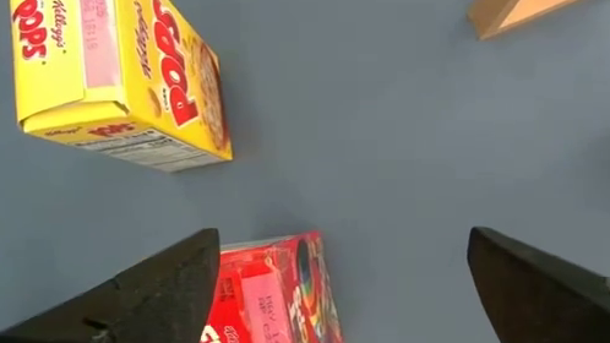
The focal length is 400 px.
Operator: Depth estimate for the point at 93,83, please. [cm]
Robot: The point at 93,83 sits about 13.6 cm away.
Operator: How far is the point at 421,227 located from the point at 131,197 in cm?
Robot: ~18.5 cm
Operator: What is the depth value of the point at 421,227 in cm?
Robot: Roughly 23.3 cm from the viewpoint.
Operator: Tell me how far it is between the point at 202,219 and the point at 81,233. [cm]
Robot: 8.3 cm
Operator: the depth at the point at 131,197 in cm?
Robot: Close to 26.1 cm.
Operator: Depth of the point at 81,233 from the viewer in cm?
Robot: 26.2 cm, roughly.
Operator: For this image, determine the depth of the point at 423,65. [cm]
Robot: 24.6 cm.
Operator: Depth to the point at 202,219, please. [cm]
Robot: 25.3 cm from the camera.
